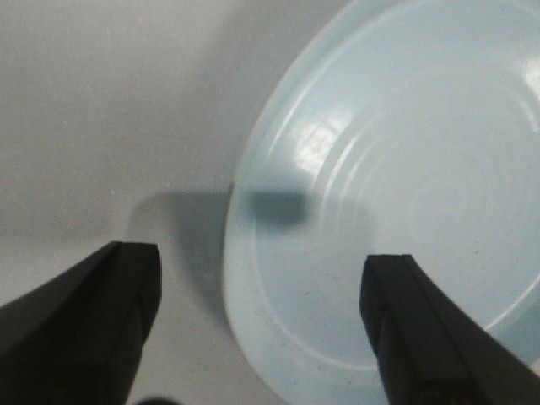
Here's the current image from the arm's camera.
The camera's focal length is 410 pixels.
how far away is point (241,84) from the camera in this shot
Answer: 131 mm
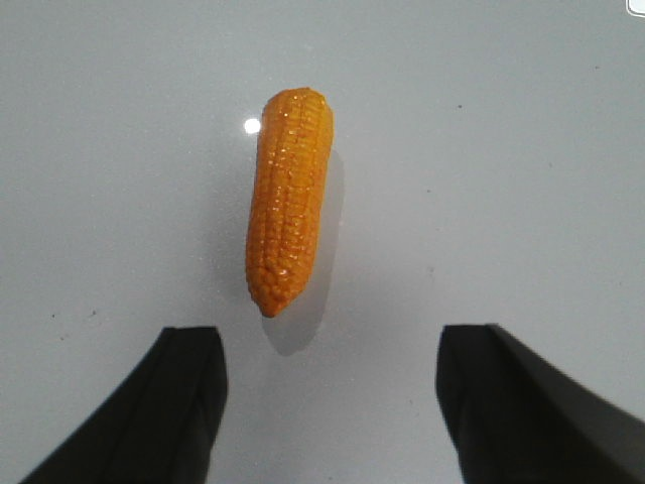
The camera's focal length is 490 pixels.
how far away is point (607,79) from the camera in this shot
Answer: 339 mm
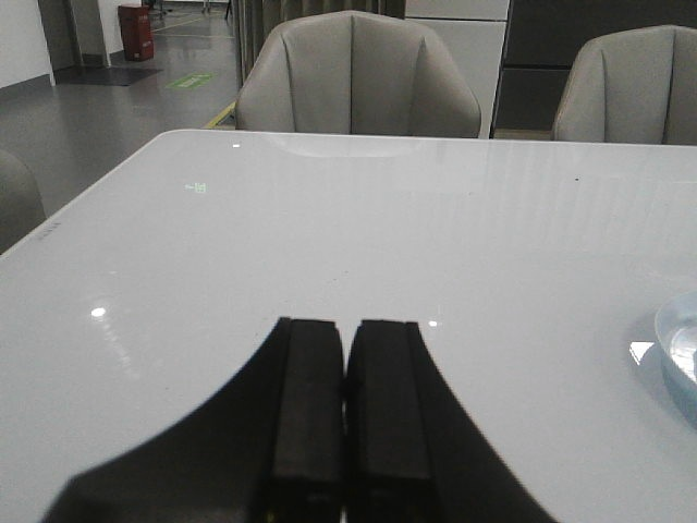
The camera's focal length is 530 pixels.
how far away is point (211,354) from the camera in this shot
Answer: 386 mm
